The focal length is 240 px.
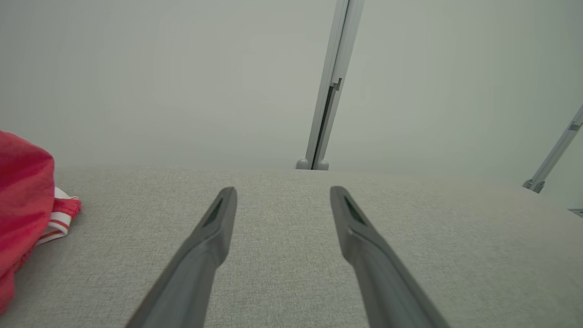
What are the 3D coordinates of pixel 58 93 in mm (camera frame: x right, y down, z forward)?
(-599, -183, 584)

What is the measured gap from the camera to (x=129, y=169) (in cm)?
38.1

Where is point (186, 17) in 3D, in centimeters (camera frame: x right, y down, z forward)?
(-24.9, -34.9, 56.6)

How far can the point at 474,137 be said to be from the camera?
2.818 ft

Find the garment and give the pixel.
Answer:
(10, 204)

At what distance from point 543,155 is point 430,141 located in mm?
582

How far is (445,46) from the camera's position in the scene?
0.691 metres

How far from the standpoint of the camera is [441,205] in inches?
15.73

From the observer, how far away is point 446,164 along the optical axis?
0.901 m

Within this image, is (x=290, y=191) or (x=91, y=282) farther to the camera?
(x=290, y=191)

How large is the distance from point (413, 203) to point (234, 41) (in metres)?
0.556

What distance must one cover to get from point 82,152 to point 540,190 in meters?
1.774

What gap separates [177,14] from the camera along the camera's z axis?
1.835 ft

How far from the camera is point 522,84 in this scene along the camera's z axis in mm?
785

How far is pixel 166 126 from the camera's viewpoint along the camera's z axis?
26.52 inches

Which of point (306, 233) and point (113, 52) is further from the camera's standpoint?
point (113, 52)

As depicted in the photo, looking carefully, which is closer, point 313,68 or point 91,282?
point 91,282

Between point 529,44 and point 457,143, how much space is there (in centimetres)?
35.8
